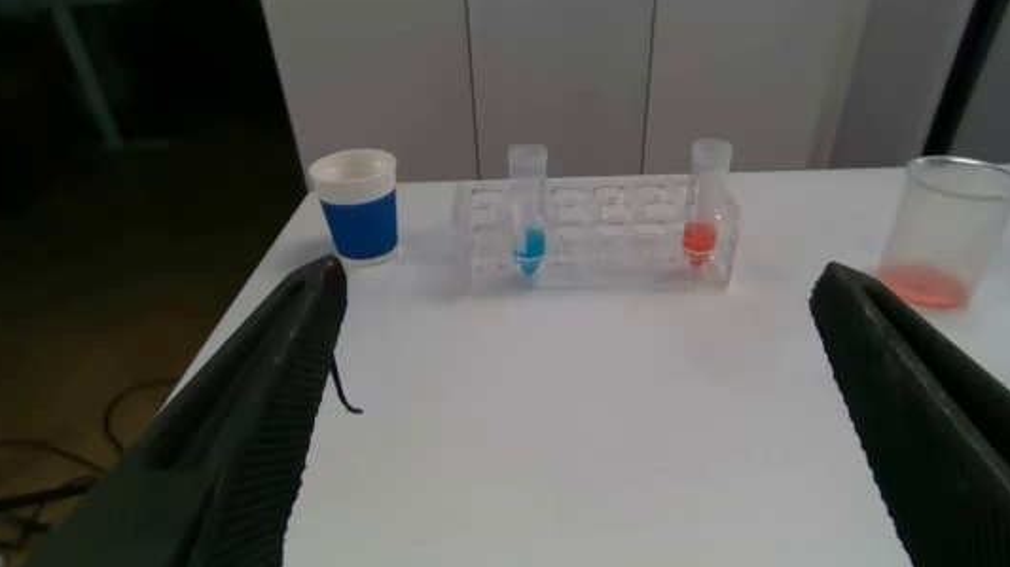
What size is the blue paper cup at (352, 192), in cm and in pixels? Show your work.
Actual size ≈ 10.5 cm
Edge pixels: (351, 150), (355, 262)
Size in pixels = √((355 - 351)² + (262 - 150)²) = 112 px
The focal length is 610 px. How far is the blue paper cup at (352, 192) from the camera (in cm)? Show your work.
Depth = focal length · actual size / size in pixels = 610 · 10.5 / 112 = 57.2 cm
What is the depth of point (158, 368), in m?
1.684
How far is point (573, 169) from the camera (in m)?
1.495
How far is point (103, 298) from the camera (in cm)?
199.3
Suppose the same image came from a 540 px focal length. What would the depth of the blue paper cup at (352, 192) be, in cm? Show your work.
Depth = focal length · actual size / size in pixels = 540 · 10.5 / 112 = 50.6 cm
